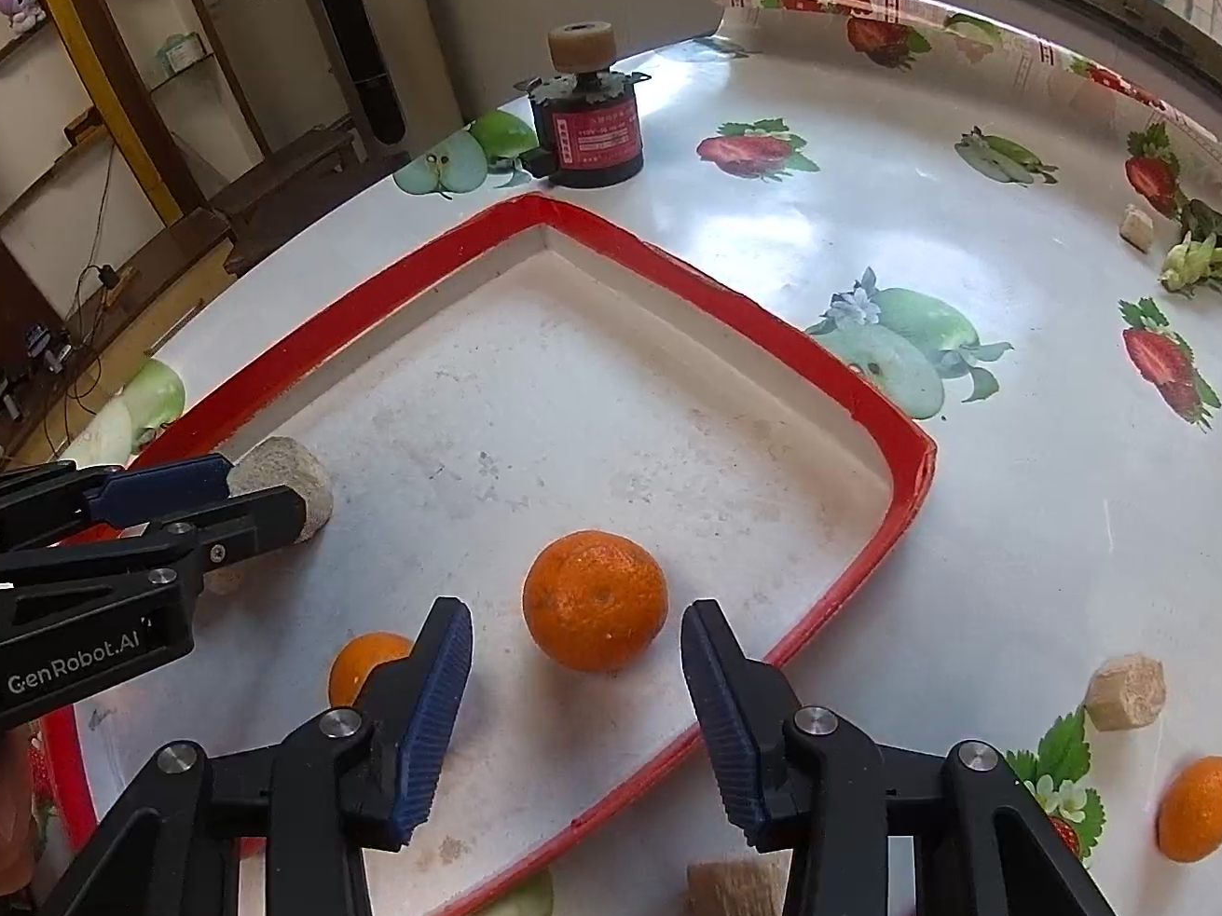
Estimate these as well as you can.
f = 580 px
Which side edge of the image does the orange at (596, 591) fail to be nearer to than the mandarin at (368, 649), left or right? Left.
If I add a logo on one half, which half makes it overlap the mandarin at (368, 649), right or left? Left.
